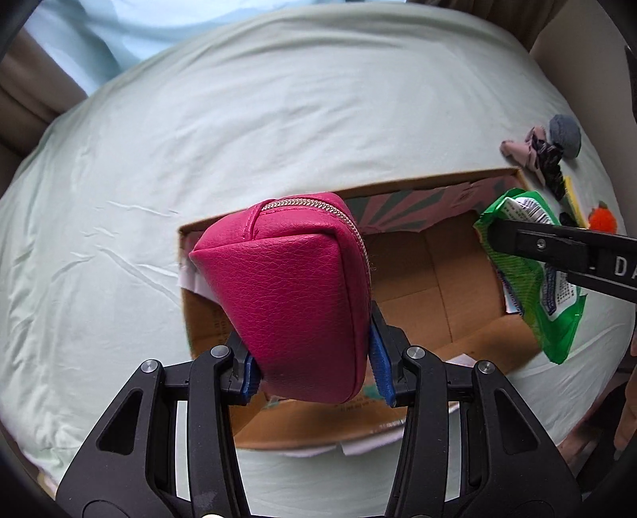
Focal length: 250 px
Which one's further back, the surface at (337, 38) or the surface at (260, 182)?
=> The surface at (337, 38).
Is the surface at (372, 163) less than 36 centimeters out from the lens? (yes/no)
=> Yes.
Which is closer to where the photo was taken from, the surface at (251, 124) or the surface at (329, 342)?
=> The surface at (329, 342).
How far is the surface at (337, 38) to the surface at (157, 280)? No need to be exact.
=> 47 centimeters.
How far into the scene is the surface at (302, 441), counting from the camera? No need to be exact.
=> 12 centimeters.
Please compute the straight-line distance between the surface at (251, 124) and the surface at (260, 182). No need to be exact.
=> 9 centimeters.
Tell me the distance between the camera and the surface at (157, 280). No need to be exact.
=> 24 centimeters.
